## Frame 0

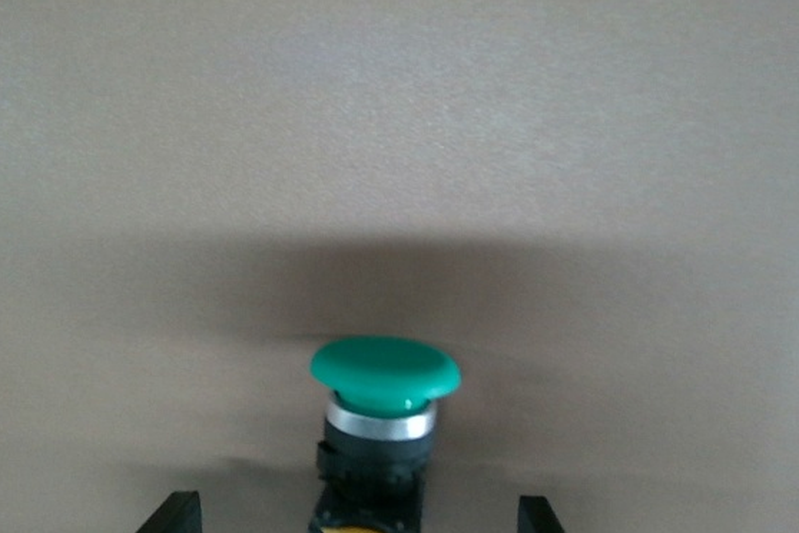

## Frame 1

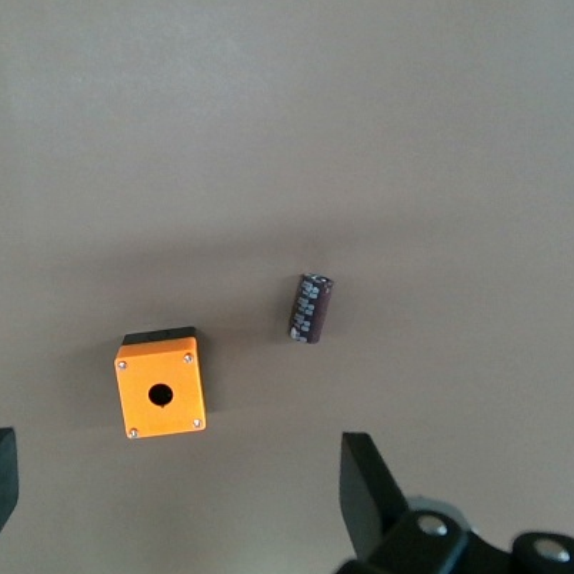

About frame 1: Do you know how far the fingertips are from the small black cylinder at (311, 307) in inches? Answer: 14.5
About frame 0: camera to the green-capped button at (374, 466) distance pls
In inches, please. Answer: 5.3
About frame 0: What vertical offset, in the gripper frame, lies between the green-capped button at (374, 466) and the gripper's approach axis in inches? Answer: 1.0 up
